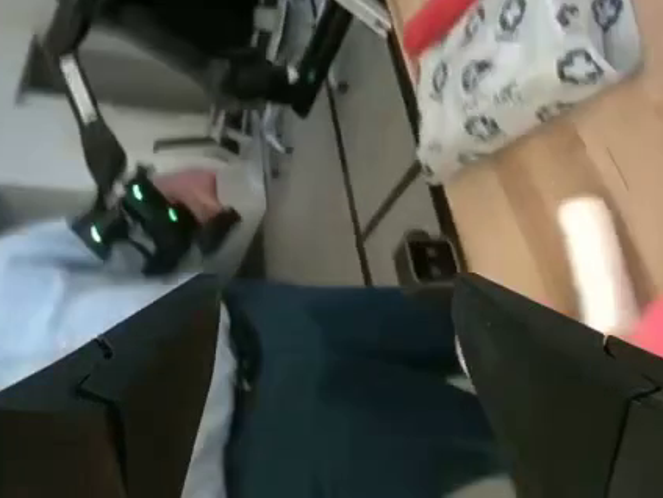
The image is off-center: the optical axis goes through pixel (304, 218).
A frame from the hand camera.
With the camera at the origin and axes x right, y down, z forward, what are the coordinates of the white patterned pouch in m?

(0.150, -0.106, 0.313)

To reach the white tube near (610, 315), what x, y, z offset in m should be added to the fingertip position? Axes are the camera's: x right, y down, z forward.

(0.161, 0.035, 0.169)

